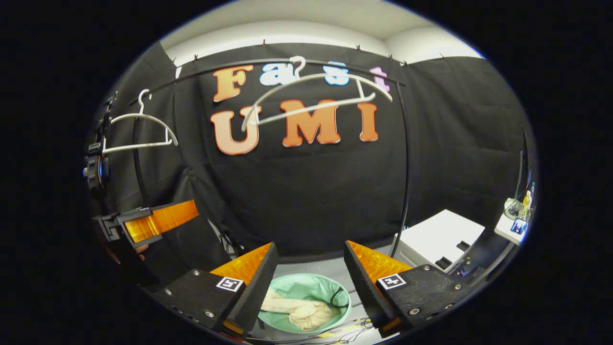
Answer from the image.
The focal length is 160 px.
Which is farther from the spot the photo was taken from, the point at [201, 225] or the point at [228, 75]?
The point at [201, 225].
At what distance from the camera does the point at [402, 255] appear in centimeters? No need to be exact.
Approximately 60 cm.
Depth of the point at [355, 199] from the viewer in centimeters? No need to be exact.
Approximately 101 cm.
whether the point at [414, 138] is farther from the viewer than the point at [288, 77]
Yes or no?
Yes.
